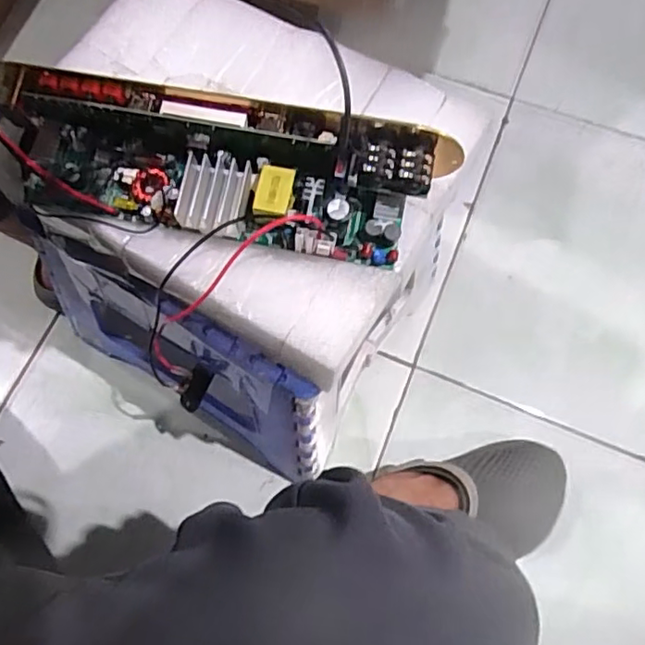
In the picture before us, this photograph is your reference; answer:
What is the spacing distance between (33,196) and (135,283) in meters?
0.088

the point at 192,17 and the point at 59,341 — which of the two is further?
the point at 59,341

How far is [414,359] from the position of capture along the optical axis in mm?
692

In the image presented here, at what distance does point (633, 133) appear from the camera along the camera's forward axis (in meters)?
0.800

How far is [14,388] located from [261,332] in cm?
42.9

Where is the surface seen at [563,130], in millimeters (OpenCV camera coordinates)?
(306, -247, 792)

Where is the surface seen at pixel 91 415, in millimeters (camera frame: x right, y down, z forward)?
(-255, 101, 649)

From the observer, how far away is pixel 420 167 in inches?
13.56

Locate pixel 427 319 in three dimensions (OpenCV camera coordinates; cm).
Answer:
(11.8, -0.4, 70.6)

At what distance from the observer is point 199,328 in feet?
1.374

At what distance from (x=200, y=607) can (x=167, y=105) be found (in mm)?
275

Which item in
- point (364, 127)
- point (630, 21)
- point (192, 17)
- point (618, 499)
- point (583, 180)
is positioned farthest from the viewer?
point (630, 21)

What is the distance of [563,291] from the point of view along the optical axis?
72.0 cm

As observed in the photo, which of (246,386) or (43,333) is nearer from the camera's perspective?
(246,386)

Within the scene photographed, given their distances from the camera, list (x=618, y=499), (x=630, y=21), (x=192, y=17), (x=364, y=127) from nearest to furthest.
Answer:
(x=364, y=127)
(x=192, y=17)
(x=618, y=499)
(x=630, y=21)

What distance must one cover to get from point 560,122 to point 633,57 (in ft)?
0.539

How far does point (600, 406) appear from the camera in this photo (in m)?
0.672

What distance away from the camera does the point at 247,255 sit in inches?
14.68

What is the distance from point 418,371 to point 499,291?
138 mm

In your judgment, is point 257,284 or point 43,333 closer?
point 257,284

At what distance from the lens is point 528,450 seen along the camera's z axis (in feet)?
2.124

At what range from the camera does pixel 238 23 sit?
435 mm

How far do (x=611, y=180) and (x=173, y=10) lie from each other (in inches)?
22.77
